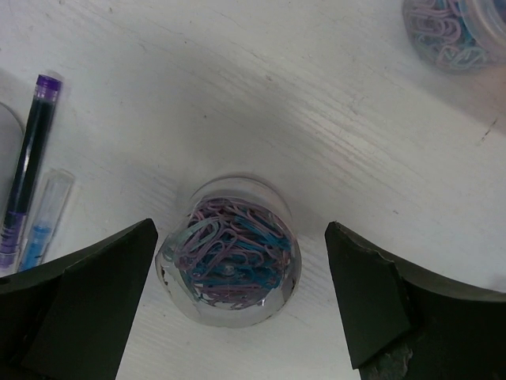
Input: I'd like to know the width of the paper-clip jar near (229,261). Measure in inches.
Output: 2.3 in
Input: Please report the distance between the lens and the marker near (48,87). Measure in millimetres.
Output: 154 mm
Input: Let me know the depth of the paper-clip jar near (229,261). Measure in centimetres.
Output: 13.0 cm
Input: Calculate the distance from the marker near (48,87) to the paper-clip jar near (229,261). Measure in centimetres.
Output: 12.6 cm
